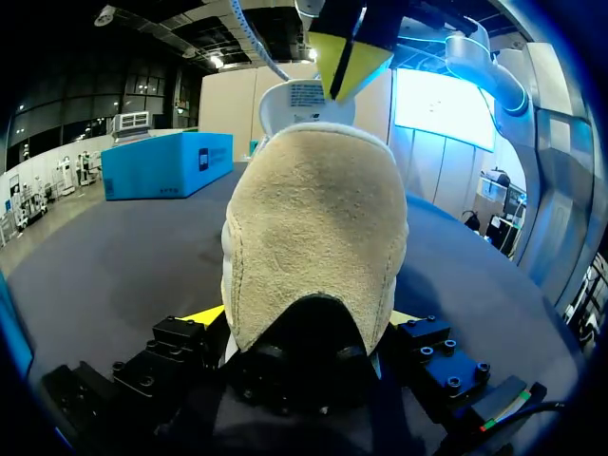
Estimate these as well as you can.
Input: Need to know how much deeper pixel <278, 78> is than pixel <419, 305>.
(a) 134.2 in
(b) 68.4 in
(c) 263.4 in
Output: b
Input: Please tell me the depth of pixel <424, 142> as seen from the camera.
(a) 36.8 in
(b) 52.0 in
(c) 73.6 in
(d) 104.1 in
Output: c
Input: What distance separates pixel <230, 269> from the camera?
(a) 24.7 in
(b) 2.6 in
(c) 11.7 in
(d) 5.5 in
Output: b
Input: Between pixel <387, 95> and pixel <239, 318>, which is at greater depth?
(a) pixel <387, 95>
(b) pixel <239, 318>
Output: a
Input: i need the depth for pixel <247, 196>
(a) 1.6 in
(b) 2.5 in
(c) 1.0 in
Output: b
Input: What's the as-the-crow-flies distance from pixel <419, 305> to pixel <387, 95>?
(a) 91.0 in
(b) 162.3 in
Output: a
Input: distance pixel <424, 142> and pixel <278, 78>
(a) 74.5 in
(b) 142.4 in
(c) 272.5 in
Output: a
